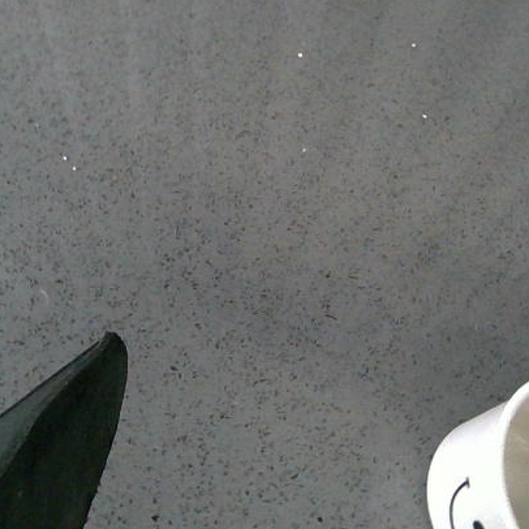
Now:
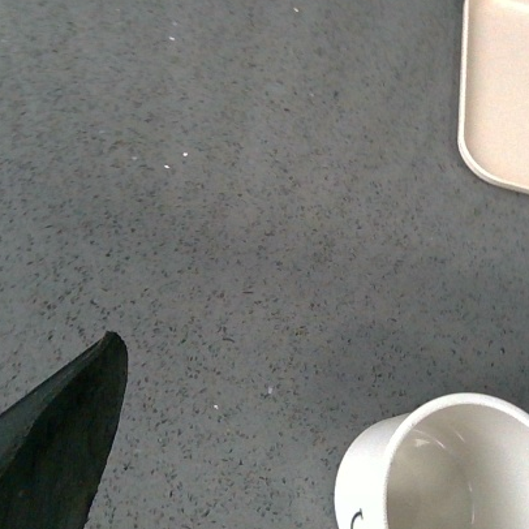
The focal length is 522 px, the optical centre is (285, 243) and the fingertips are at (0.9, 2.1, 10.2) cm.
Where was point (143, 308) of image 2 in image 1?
[253, 275]
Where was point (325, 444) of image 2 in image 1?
[418, 433]
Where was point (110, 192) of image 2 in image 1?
[233, 171]
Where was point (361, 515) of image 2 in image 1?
[468, 484]
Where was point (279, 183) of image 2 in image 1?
[389, 186]
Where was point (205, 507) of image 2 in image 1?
[294, 469]
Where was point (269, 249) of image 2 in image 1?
[375, 242]
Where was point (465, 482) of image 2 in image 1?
out of view
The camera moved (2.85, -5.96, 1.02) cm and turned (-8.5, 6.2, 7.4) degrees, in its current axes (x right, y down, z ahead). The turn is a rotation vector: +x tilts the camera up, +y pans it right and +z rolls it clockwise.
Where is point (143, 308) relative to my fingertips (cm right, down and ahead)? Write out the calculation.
Match in image 1: (253, 275)
Lens distortion: small
Without the rotation = (253, 275) rotated by (8.5, -6.2, -7.4) degrees = (195, 205)
Shift in y = 205 − 308 = -103 px
Pixels from centre = 205 − 243 = -38 px
Depth = (focal length × move down − pixels from centre × move ahead) / shift = (522 × (-5.96) − (-38) × 1.02) / (-103) = (-3111.12 − (-38.76)) / (-103) = -3072.36 / (-103) = 29.8 cm
Right of the camera = (x − centre x) × depth / focal length = (143 − 285) × 29.8 / 522 = -8.1 cm
Down from the camera = (y − centre y) × depth / focal length = (308 − 243) × 29.8 / 522 = 3.7 cm
From the fingertips = (right, down, depth) − fingertips = (-8.1, 3.7, 29.8) − (0.9, 2.1, 10.2) = (-9.0, 1.6, 19.6) cm
Between the fingers? no
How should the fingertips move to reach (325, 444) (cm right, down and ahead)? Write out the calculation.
Match in image 1: (418, 433)
Lens distortion: small
Without the rotation = (418, 433) rotated by (8.5, -6.2, -7.4) degrees = (372, 332)
Shift in y = 332 − 444 = -112 px
Pixels from centre = 332 − 243 = 89 px
Depth = (focal length × move down − pixels from centre × move ahead) / shift = (522 × (-5.96) − 89 × 1.02) / (-112) = (-3111.12 − 90.78) / (-112) = -3201.9 / (-112) = 28.6 cm
Right of the camera = (x − centre x) × depth / focal length = (325 − 285) × 28.6 / 522 = 2.2 cm
Down from the camera = (y − centre y) × depth / focal length = (444 − 243) × 28.6 / 522 = 11.0 cm
From the fingertips = (right, down, depth) − fingertips = (2.2, 11.0, 28.6) − (0.9, 2.1, 10.2) = (1.3, 8.9, 18.4) cm
Between the fingers? no
